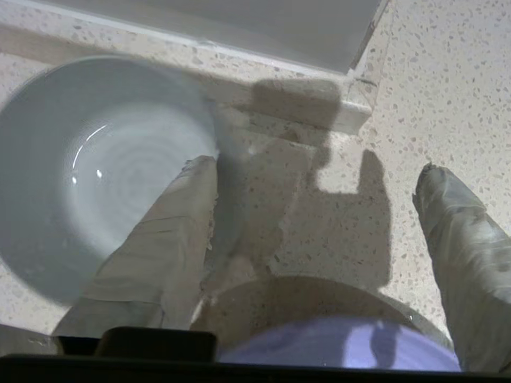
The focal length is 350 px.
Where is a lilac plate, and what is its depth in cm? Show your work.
Position in the image: (336, 346)
Opposite edges: (252, 338), (445, 346)
Apparent size = √((445 − 252)² + (346 − 338)²) = 193 px
True size ≈ 11.3 cm
Depth = focal length × true size ÷ apparent size = 350 × 11.3 ÷ 193 = 20.5 cm
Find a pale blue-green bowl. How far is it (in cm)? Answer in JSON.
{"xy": [76, 176], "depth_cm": 20.2}
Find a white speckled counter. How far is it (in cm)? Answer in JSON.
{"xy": [465, 80], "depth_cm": 22.7}
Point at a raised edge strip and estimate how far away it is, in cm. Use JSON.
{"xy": [288, 112], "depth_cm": 21.0}
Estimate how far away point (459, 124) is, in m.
0.223
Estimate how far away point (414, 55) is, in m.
0.228
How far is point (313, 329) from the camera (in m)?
0.196
